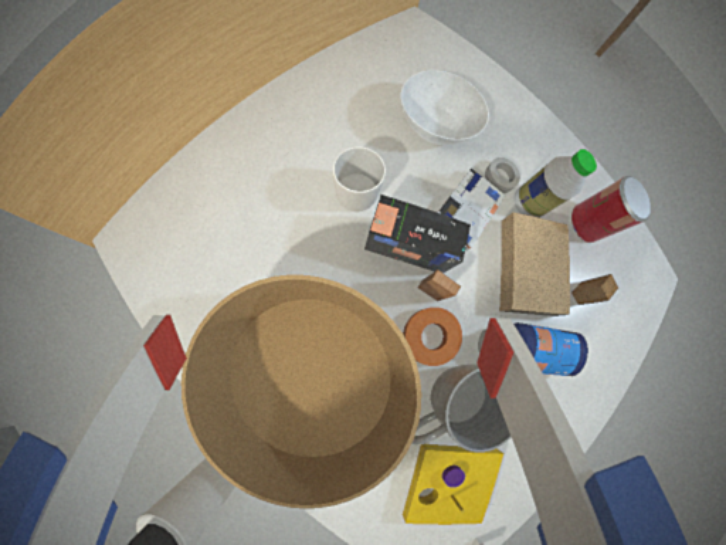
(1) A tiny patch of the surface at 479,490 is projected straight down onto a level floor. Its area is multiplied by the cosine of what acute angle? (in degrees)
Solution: around 0 degrees
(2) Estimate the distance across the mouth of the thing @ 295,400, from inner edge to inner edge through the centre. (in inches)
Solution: around 8.3 inches
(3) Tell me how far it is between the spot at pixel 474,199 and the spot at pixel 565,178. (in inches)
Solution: around 4.9 inches
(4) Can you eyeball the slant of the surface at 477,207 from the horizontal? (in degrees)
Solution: around 0 degrees
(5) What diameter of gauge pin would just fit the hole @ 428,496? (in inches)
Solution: around 1.0 inches
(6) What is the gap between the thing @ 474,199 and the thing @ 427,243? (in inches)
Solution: around 0.2 inches
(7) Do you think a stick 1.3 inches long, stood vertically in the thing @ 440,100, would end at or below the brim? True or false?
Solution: true
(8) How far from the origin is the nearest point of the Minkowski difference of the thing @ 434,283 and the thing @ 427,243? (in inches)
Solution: around 0.6 inches
